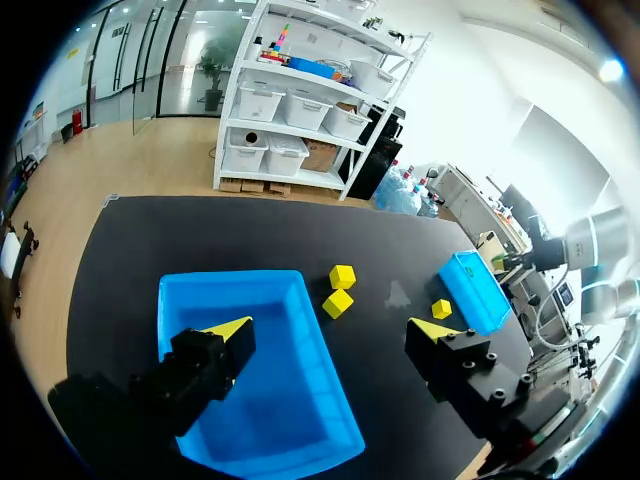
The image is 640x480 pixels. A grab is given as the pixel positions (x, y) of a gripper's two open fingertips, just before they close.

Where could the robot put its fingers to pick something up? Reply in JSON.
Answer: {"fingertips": [[324, 294], [346, 317]]}

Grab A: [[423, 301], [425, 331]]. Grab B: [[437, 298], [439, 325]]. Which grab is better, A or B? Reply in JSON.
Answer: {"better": "B", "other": "misses"}

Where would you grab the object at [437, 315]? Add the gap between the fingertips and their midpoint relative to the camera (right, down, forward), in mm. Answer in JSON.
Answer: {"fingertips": [[435, 298], [442, 325]], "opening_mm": 69, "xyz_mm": [236, 146, 394]}

